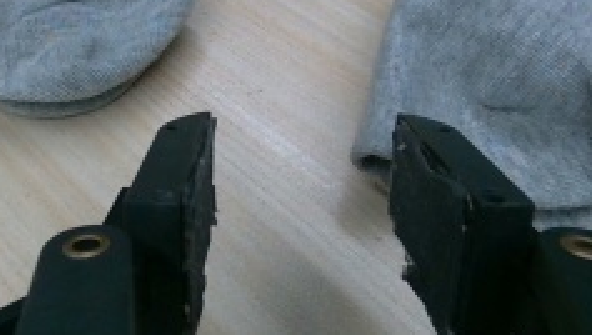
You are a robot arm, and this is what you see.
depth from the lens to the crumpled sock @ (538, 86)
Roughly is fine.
13 cm
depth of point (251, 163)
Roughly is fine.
15 cm
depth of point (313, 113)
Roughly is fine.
16 cm
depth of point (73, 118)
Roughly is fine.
15 cm
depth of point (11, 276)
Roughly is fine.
13 cm
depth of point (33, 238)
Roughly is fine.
14 cm
